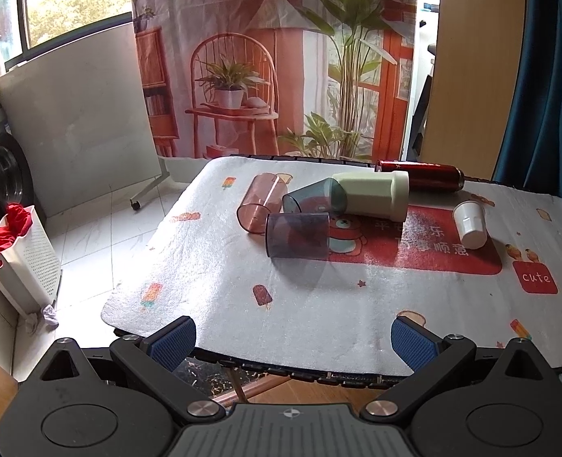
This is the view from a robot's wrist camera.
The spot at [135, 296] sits 403 mm from the camera.
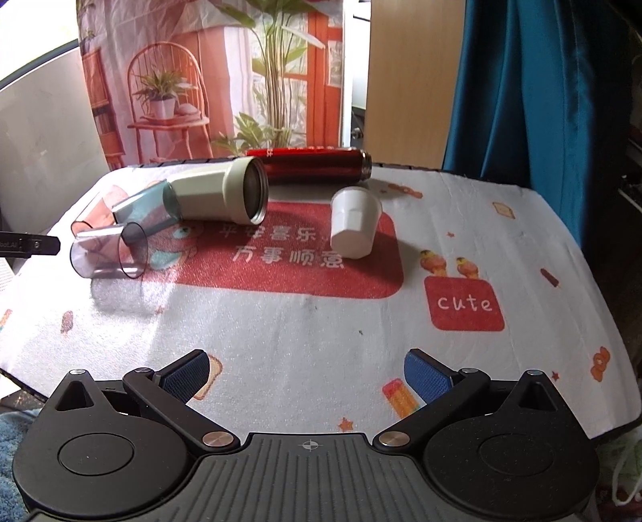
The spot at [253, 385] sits 242 mm from the camera.
